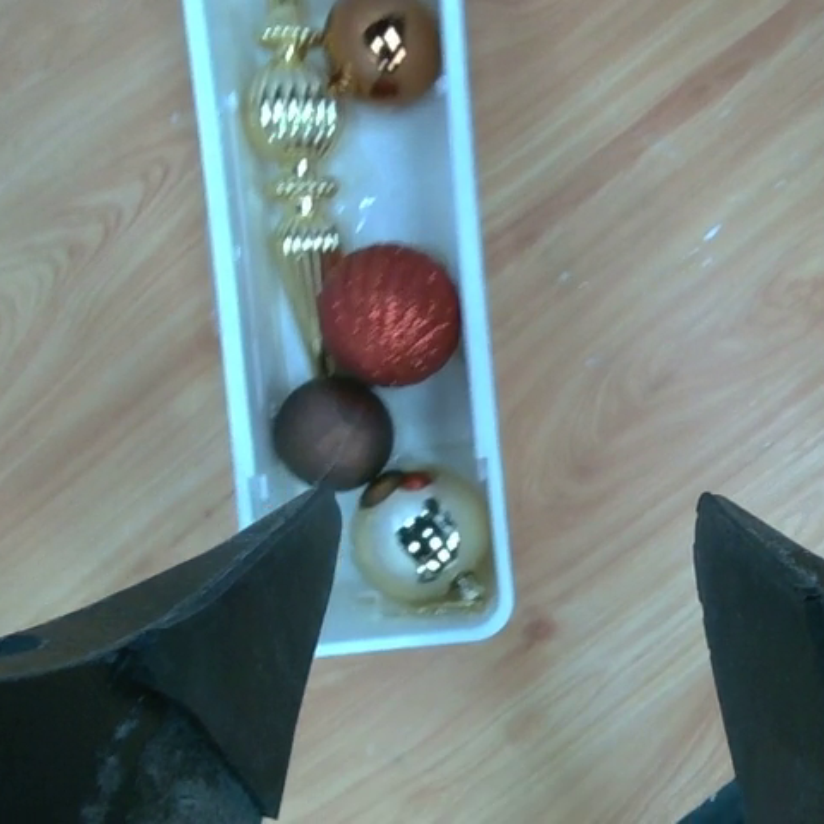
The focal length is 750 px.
(1) what sideways move puts the gripper in line with the dark brown ball at (332, 421)?
Solution: 7.2cm left.
(2) Compute the distance between the fingertips and the white tray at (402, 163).
Solution: 22.3cm.
(3) How much does the wrist need to advance for the fingertips to be even with the shiny gold ball at (423, 522)?
Solution: 7.1cm.
(4) What's the horizontal offset of the red glitter bauble from the tool tip in this view?
Solution: 4.9cm left.
